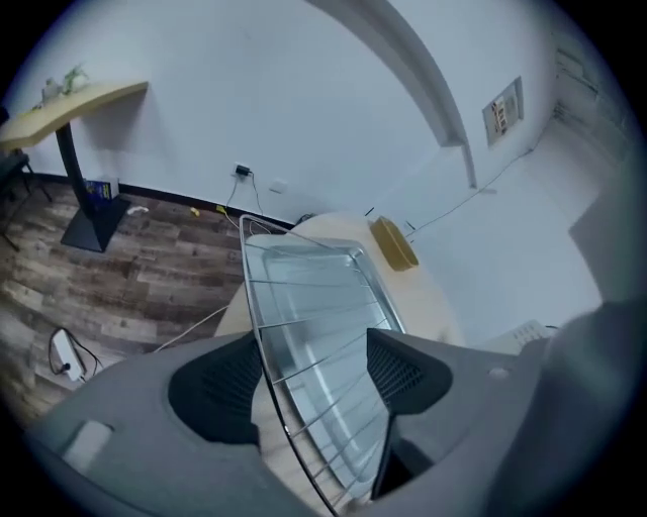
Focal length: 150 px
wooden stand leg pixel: Not in the image.
baking tray pixel: [302, 279]
